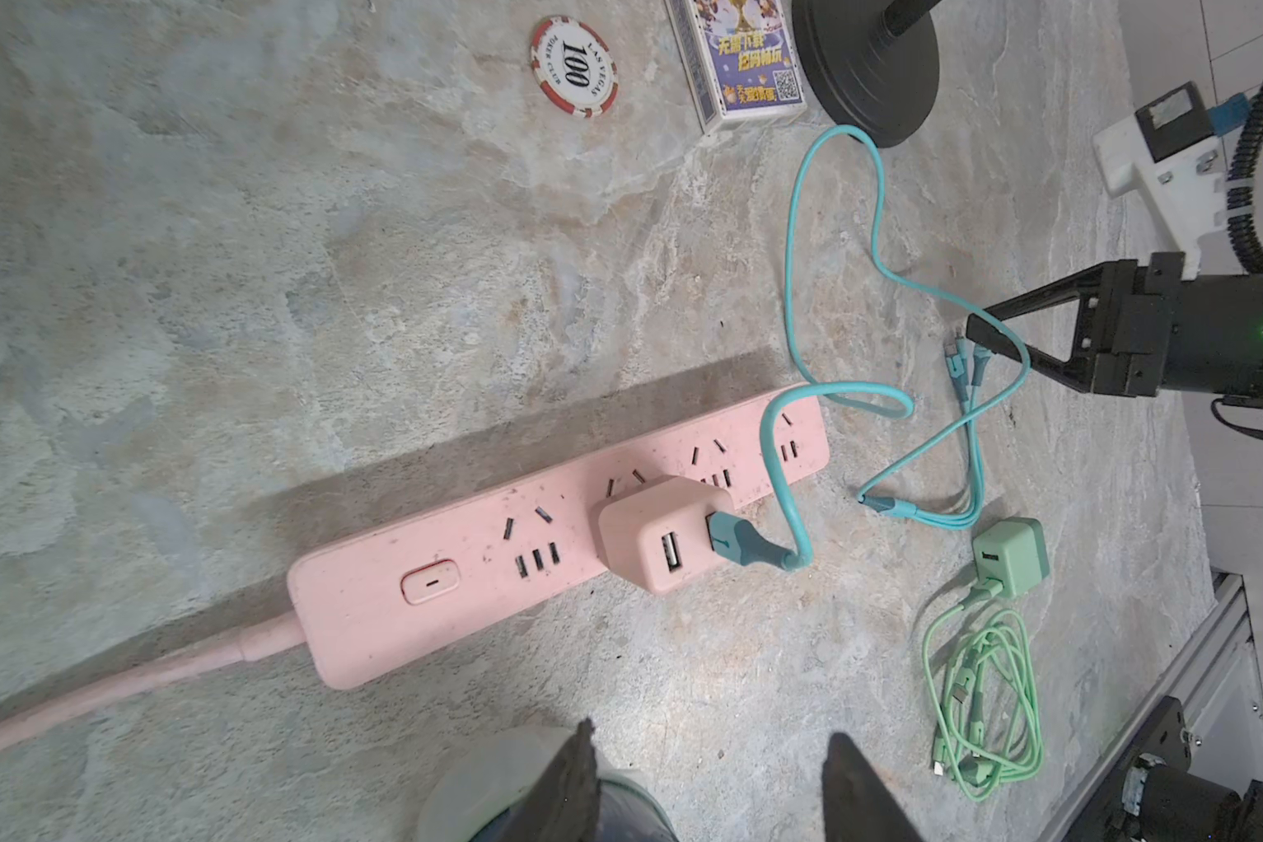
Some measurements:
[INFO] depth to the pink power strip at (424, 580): 184 mm
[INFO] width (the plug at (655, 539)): 35 mm
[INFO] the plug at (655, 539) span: 49 mm
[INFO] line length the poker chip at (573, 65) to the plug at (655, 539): 200 mm
